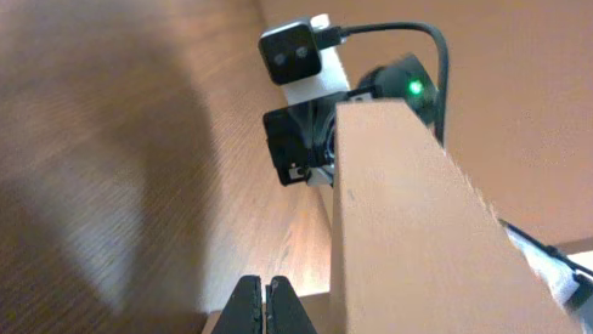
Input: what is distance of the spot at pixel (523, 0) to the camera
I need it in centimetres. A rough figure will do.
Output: 78 centimetres
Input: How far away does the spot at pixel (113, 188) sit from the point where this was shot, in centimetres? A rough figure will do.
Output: 23 centimetres
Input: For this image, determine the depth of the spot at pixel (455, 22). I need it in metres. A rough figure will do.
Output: 0.80 metres
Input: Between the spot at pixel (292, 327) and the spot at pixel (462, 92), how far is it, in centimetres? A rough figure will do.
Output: 88 centimetres
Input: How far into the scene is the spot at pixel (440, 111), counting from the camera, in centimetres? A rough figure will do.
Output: 37 centimetres
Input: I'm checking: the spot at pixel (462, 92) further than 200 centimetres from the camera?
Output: No
